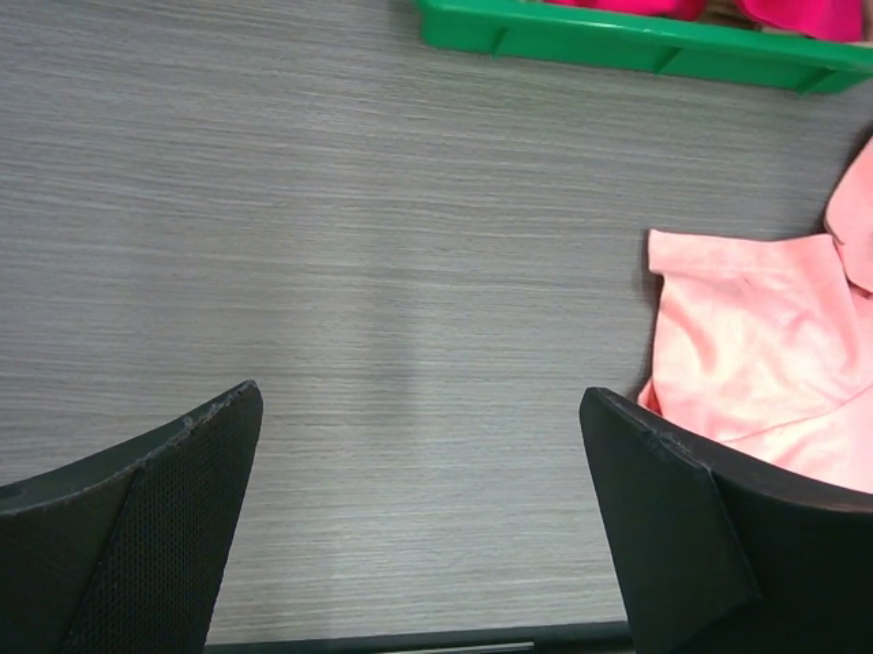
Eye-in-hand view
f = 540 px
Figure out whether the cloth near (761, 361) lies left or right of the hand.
right

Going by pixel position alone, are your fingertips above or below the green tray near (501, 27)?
below

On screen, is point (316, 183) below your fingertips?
no

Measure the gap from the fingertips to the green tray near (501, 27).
0.280 m

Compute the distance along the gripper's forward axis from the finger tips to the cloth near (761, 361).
0.141 m

